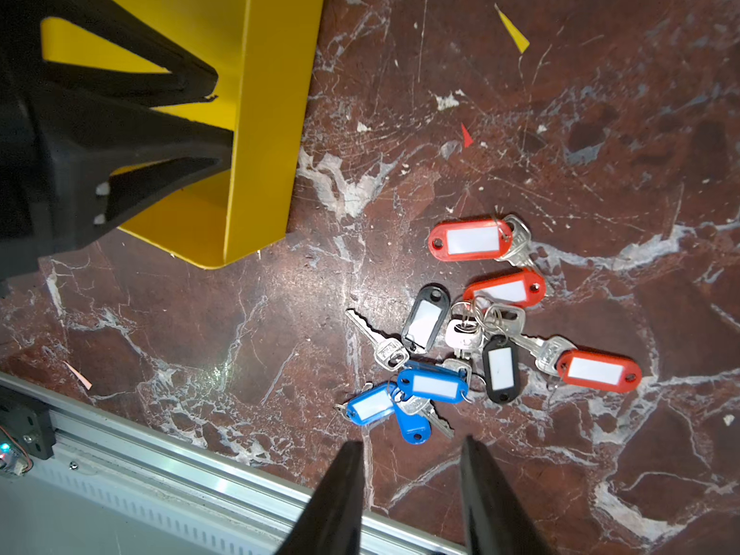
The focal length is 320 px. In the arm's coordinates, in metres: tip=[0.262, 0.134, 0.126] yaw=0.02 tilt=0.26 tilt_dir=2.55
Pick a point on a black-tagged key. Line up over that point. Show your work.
Black-tagged key: pixel (499, 353)
Spot straight below the gripper: (452, 293)
Gap right in the picture: about 0.033 m
Gap up in the picture: about -0.034 m
Picture right, in the arm's axes = (cos(yaw), sin(yaw)) = (cos(0.02), sin(0.02)) = (1.000, 0.020)
Picture up, in the arm's axes = (-sin(yaw), cos(yaw)) = (-0.020, 1.000)
Move = gap right * picture right + gap up * picture up = 0.033 * (1.000, 0.020) + (-0.034) * (-0.020, 1.000) = (0.034, -0.033) m
Goal = tip + move = (0.262, 0.134) + (0.034, -0.033) = (0.296, 0.101) m
Distance to move = sqrt(0.034^2 + (-0.033)^2) = 0.047 m
Lined up already (within 0.02 m)? 0.047 >= 0.02, so no
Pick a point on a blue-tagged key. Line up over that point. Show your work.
Blue-tagged key: pixel (369, 406)
Spot straight below the gripper: (452, 293)
Gap right in the picture: about -0.058 m
Gap up in the picture: about -0.090 m
Picture right, in the arm's axes = (cos(yaw), sin(yaw)) = (cos(0.02), sin(0.02)) = (1.000, 0.020)
Picture up, in the arm's axes = (-sin(yaw), cos(yaw)) = (-0.020, 1.000)
Move = gap right * picture right + gap up * picture up = -0.058 * (1.000, 0.020) + (-0.090) * (-0.020, 1.000) = (-0.056, -0.091) m
Goal = tip + move = (0.262, 0.134) + (-0.056, -0.091) = (0.206, 0.043) m
Distance to move = sqrt((-0.056)^2 + (-0.091)^2) = 0.107 m
Lined up already (within 0.02 m)? 0.107 >= 0.02, so no
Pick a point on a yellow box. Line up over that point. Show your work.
Yellow box: pixel (222, 30)
Spot straight below the gripper: (452, 293)
Gap right in the picture: about -0.135 m
Gap up in the picture: about 0.142 m
Picture right, in the arm's axes = (cos(yaw), sin(yaw)) = (cos(0.02), sin(0.02)) = (1.000, 0.020)
Picture up, in the arm's axes = (-sin(yaw), cos(yaw)) = (-0.020, 1.000)
Move = gap right * picture right + gap up * picture up = -0.135 * (1.000, 0.020) + 0.142 * (-0.020, 1.000) = (-0.138, 0.139) m
Goal = tip + move = (0.262, 0.134) + (-0.138, 0.139) = (0.124, 0.273) m
Distance to move = sqrt((-0.138)^2 + 0.139^2) = 0.196 m
Lined up already (within 0.02 m)? 0.196 >= 0.02, so no
